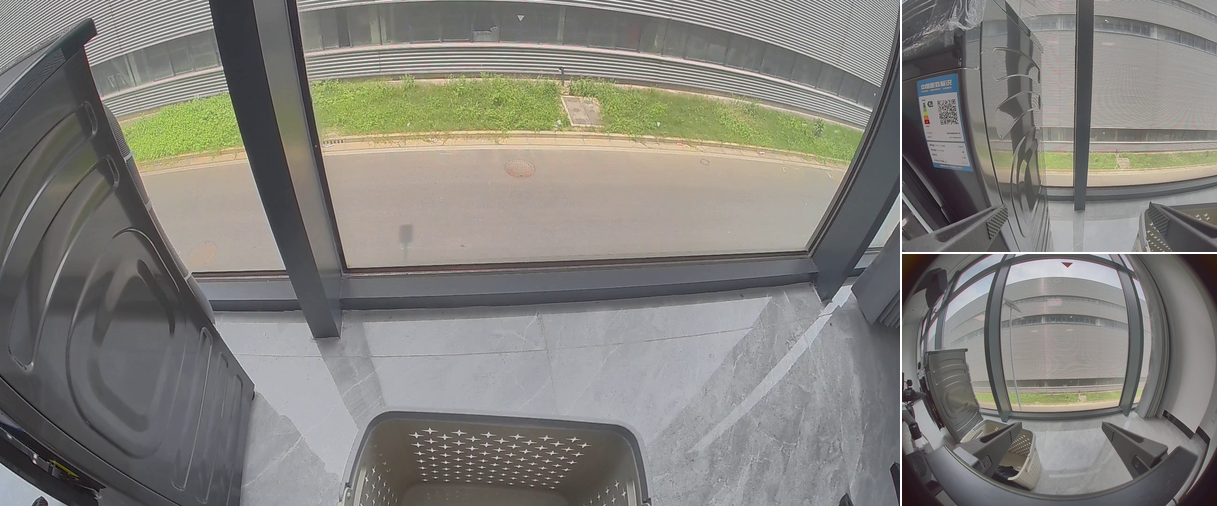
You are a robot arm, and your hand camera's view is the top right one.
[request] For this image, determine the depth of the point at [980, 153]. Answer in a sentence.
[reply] The point at [980, 153] is at a depth of 16.4 cm.
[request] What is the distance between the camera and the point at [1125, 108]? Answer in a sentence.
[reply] Measured from the camera, the point at [1125, 108] is 78.3 cm away.
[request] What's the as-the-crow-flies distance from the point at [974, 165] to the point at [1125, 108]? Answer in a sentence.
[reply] As the crow flies, the point at [974, 165] to the point at [1125, 108] is 79.3 cm.
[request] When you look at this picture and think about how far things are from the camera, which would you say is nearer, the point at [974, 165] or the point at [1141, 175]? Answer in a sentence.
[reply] Of the two, the point at [974, 165] and the point at [1141, 175], the one nearest the camera is the point at [974, 165].
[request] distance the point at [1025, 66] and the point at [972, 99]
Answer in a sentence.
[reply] The segment joining the point at [1025, 66] and the point at [972, 99] has a length of 21.1 cm.
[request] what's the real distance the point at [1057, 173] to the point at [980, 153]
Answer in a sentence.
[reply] Measured in 3D, the distance from the point at [1057, 173] to the point at [980, 153] is 80.5 cm.
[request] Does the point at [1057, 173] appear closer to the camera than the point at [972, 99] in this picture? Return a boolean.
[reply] false
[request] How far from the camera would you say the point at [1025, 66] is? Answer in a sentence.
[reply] As far as I can tell, the point at [1025, 66] is 32.9 cm from the camera.
